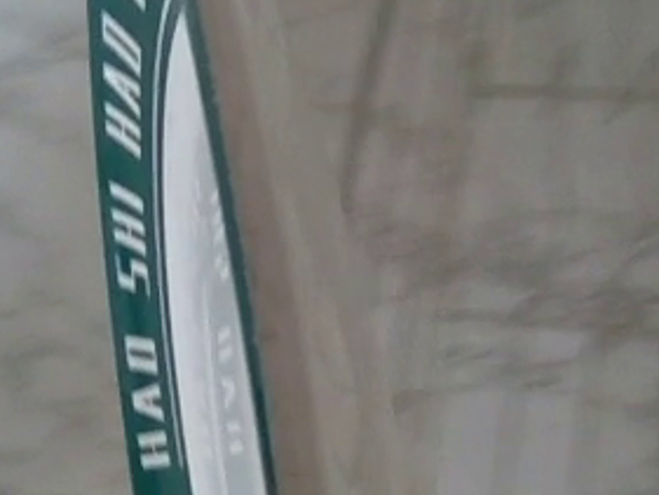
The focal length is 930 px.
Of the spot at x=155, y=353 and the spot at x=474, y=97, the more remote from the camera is the spot at x=474, y=97.
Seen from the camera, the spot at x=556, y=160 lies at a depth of 42.3 centimetres.
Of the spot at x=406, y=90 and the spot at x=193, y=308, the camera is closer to the spot at x=193, y=308.
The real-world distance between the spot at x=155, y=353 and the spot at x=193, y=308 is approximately 2.3 centimetres.
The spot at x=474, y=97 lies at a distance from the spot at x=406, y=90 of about 3.5 centimetres.
